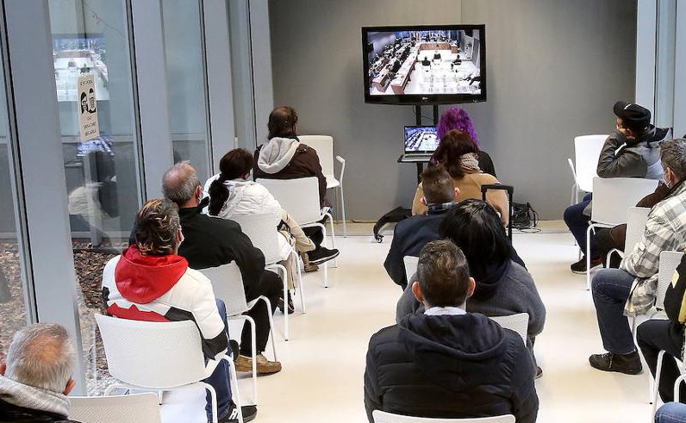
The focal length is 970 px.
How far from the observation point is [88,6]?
5.08m

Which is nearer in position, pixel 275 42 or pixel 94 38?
pixel 94 38

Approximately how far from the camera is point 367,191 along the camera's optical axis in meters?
9.69

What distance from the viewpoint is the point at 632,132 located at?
6714 mm

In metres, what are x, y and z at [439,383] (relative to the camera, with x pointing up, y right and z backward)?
(-0.53, 0.30, -2.95)

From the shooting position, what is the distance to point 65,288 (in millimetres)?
4272

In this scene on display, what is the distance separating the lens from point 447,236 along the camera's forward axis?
12.4 feet

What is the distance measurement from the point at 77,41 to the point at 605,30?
5715 mm

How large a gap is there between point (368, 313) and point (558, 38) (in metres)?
3.99

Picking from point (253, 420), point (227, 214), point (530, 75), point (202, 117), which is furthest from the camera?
point (530, 75)

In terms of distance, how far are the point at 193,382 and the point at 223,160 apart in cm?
202

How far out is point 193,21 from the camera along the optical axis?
734cm

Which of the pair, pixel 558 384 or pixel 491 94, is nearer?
pixel 558 384

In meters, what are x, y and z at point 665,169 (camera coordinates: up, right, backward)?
(0.22, 1.69, -5.00)

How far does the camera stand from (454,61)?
29.9ft

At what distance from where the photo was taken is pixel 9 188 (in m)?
4.09

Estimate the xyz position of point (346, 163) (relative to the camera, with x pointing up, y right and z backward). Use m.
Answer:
(0.48, 0.03, -9.73)

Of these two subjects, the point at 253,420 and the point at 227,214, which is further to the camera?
the point at 227,214

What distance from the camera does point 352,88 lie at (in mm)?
9517

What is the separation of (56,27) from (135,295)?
4.54 ft

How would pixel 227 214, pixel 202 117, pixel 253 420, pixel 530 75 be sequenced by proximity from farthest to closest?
pixel 530 75, pixel 202 117, pixel 227 214, pixel 253 420

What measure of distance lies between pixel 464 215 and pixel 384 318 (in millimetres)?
2713

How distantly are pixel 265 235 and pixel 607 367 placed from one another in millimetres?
2108
